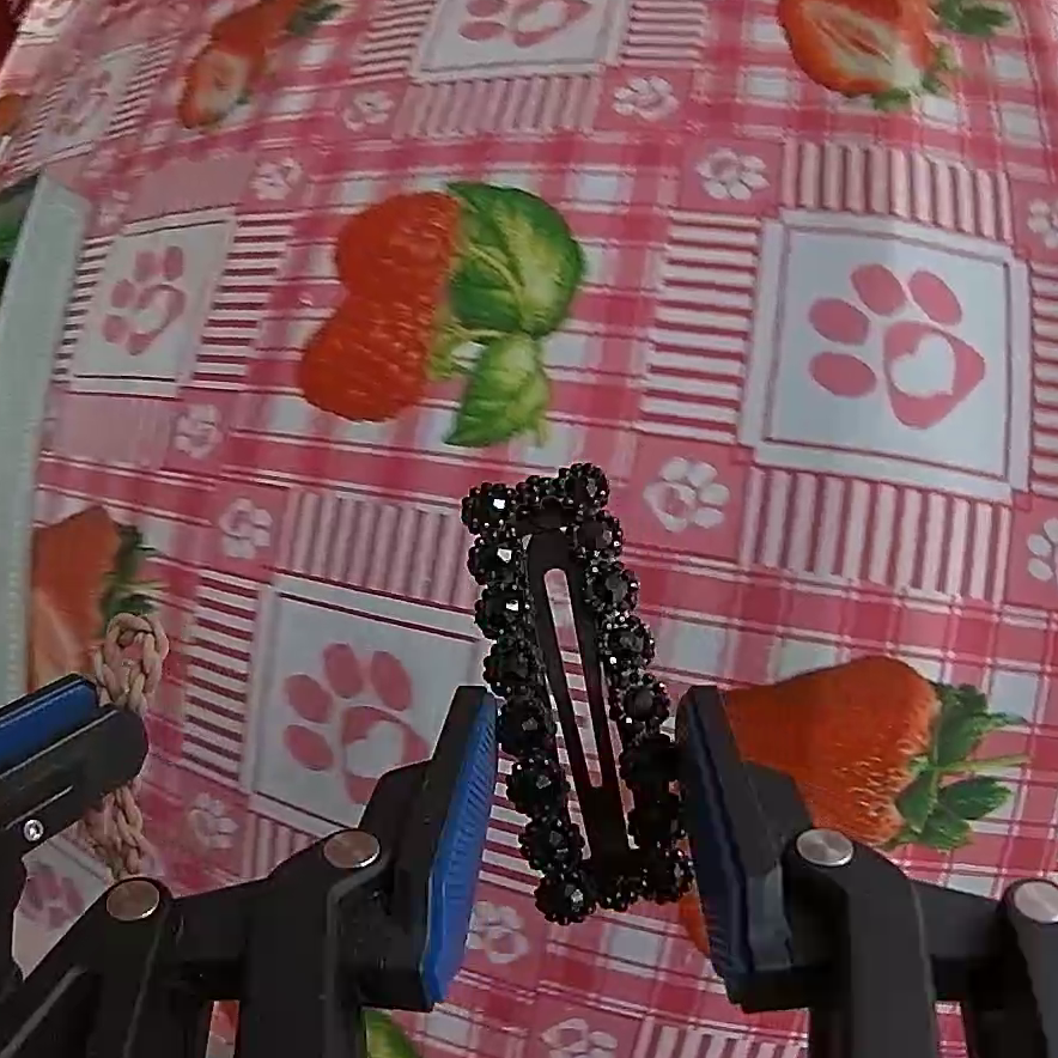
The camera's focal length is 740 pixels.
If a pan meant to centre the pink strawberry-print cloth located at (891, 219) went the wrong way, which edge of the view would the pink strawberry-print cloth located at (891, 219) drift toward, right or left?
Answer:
right
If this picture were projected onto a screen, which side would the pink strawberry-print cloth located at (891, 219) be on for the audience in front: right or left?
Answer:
right
